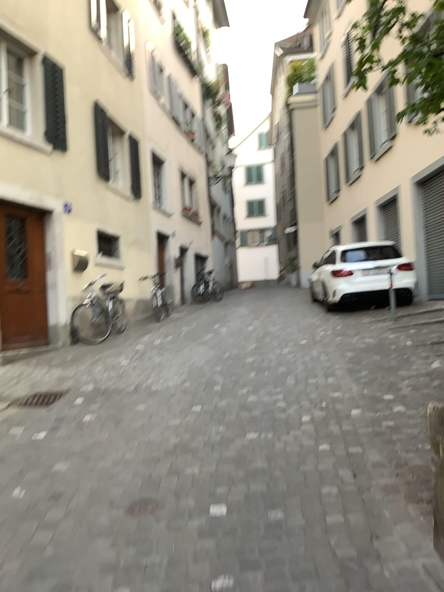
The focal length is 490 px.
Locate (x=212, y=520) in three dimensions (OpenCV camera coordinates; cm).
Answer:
(-5, 113, 247)

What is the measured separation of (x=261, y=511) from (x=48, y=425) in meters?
2.26

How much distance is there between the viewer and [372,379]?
463 cm

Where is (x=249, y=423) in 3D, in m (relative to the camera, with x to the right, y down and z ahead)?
(0.21, 0.99, 3.81)

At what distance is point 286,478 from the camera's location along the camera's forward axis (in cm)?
284

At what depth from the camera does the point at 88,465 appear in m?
3.28

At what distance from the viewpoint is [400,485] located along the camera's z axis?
104 inches

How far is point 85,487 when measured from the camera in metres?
2.96

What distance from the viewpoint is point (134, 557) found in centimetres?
223

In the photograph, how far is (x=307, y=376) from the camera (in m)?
4.95

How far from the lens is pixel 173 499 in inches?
107

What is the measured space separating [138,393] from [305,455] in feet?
7.18

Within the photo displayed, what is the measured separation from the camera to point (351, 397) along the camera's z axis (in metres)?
4.18

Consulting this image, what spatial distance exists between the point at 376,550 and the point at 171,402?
2624 mm

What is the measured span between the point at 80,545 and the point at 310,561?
1.08 metres

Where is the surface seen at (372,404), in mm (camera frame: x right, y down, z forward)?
(1195, 884, 3957)
